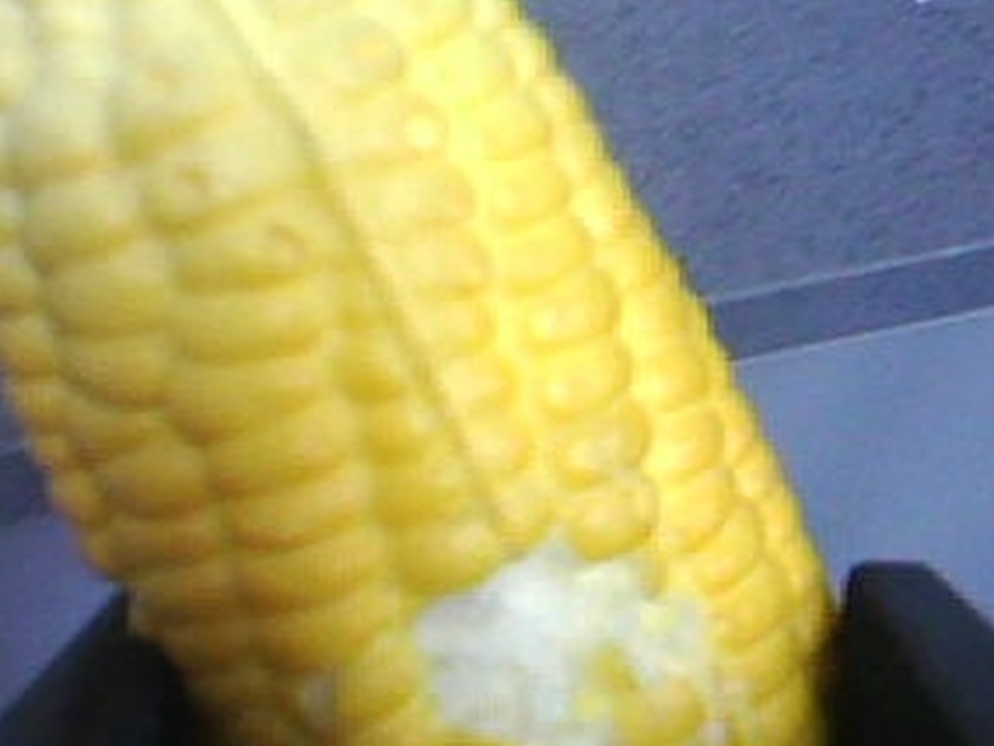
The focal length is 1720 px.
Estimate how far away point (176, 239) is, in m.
0.09
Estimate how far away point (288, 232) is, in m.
0.09
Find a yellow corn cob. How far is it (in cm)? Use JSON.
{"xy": [313, 401], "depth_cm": 9.3}
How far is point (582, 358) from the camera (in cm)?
9.9
